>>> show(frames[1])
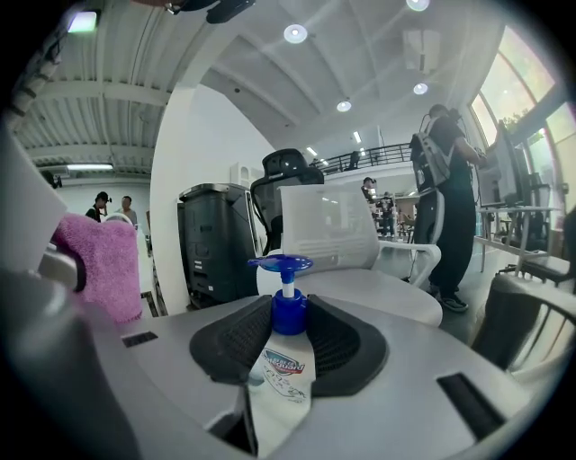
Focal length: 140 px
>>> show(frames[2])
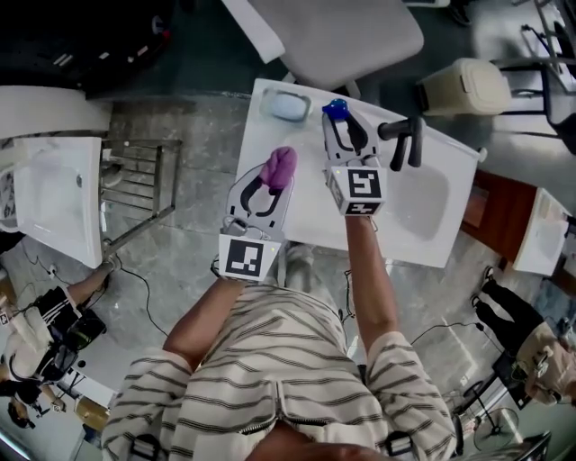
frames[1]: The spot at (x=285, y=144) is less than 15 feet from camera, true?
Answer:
No
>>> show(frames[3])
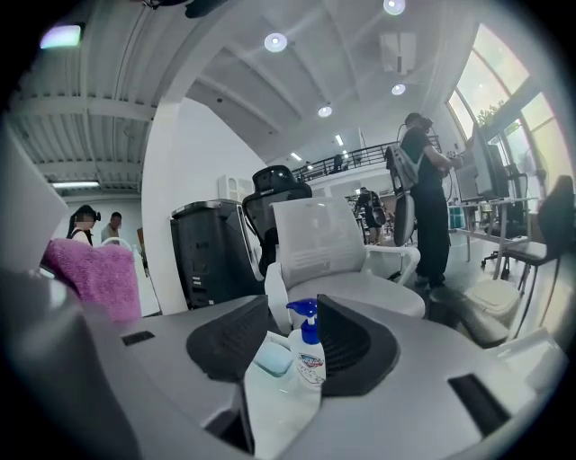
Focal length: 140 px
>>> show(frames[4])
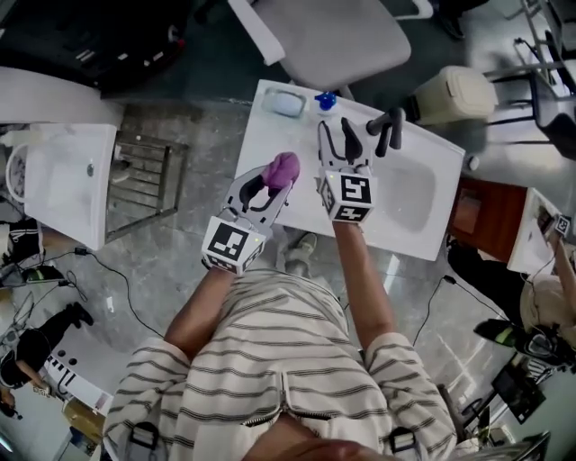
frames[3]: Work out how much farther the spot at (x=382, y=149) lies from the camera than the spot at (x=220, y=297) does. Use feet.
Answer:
11.2 feet
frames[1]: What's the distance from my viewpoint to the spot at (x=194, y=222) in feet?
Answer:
3.1 feet
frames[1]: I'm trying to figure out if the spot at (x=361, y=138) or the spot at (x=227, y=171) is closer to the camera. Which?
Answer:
The spot at (x=227, y=171)
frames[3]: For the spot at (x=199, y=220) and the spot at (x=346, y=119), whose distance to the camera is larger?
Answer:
The spot at (x=346, y=119)
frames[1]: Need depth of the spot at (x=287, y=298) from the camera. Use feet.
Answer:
0.3 feet
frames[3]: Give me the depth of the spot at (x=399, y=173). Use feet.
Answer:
2.8 feet
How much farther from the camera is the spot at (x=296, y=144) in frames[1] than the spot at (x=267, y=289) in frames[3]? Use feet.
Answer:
18.6 feet
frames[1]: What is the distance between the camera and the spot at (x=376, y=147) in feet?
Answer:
16.7 feet
